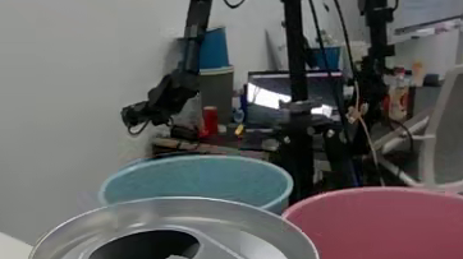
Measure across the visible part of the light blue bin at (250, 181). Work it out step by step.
Real size ~ 16.3 cm
Edges: (108, 177), (292, 186)
Size in the image = sqrt((292 - 108)**2 + (186 - 177)**2) = 184 px
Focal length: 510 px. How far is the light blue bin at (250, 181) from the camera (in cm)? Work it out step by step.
Depth = focal length * real size / size in the image = 510 * 16.3 / 184 = 45.2 cm
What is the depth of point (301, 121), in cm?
91.4
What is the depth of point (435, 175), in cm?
212.7
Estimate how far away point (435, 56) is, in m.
4.222
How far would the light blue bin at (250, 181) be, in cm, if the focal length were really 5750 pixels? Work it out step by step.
Depth = focal length * real size / size in the image = 5750 * 16.3 / 184 = 509.4 cm
